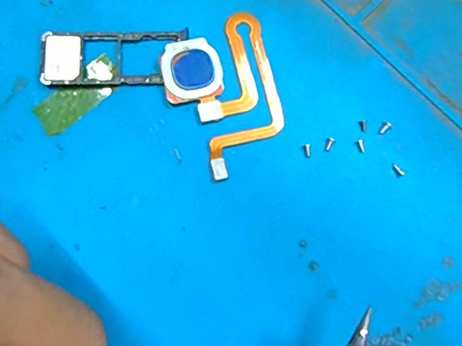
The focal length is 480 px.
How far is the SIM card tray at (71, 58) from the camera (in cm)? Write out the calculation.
Endpoints: (41, 41), (187, 38)
True size: about 3.8 cm
Apparent size = sqrt((187 - 41)^2 + (41 - 38)^2) = 146 px
Depth = focal length * true size / apparent size = 480 * 3.8 / 146 = 12.5 cm
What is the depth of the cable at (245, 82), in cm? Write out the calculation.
Endpoints: (166, 46), (227, 177)
True size: about 3.8 cm
Apparent size = sqrt((227 - 166)^2 + (177 - 46)^2) = 145 px
Depth = focal length * true size / apparent size = 480 * 3.8 / 145 = 12.6 cm
